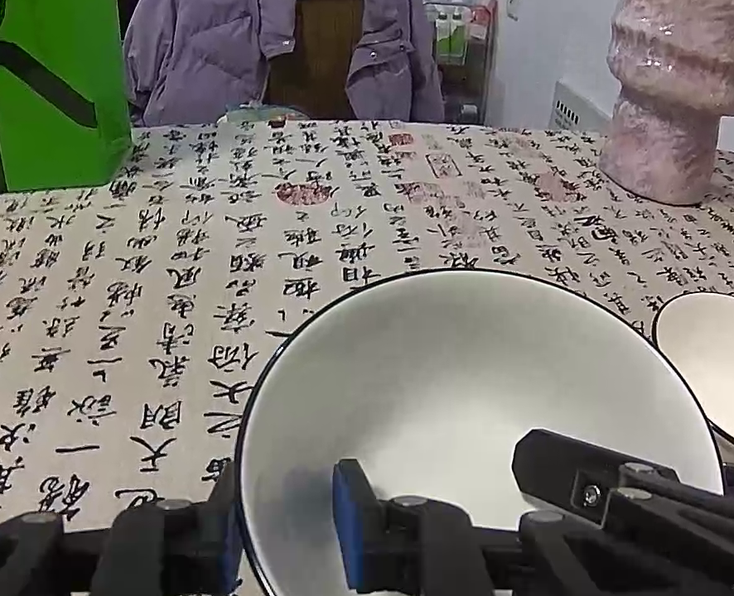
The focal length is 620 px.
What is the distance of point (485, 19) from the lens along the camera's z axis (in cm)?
188.9

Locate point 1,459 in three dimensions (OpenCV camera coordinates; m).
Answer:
(-0.169, 0.075, 0.246)

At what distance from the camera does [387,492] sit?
16.4 cm

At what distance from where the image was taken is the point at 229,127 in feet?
1.951

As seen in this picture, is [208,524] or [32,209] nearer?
[208,524]

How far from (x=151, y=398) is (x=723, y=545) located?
267 millimetres

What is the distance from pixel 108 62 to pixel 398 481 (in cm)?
46.2

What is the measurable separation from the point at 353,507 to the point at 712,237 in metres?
0.488

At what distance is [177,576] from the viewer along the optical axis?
8.6cm

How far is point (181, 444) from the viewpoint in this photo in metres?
0.268

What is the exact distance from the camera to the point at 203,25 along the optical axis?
102.4cm

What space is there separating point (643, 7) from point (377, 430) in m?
0.463

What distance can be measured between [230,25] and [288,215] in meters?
0.758

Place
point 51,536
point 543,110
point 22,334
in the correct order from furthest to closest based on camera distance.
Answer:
point 543,110 → point 22,334 → point 51,536

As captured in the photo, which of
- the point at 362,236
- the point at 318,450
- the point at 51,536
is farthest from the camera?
the point at 362,236

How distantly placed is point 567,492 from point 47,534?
0.398 feet

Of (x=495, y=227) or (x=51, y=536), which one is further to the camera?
(x=495, y=227)

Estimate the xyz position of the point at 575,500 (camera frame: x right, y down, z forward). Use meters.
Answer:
(0.054, 0.050, 0.144)

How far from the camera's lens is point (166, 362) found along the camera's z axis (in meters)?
0.311

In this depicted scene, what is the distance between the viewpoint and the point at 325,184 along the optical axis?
1.617ft

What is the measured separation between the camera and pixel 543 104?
1610mm

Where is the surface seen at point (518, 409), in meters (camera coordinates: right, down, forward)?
(0.045, 0.032, 0.176)

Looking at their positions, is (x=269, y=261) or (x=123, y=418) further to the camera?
(x=269, y=261)
